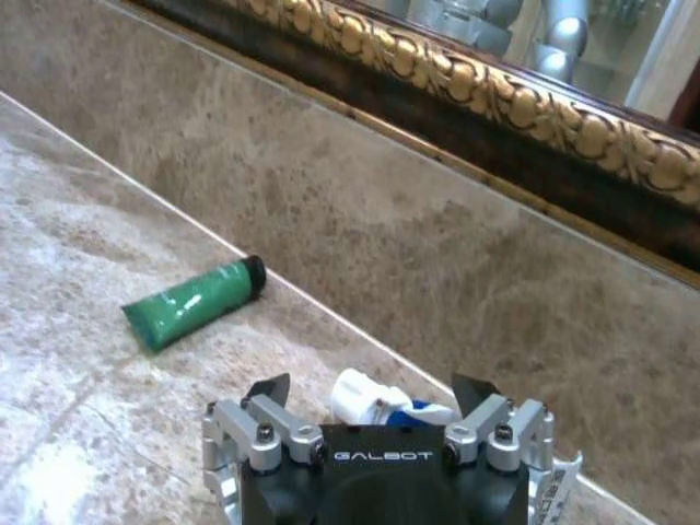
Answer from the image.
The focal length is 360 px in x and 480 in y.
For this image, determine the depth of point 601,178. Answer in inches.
8.2

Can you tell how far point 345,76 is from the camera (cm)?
26.0

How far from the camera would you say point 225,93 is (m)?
0.309

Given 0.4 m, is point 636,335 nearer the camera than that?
yes

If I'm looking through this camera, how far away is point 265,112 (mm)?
297

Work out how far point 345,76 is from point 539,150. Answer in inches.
5.4

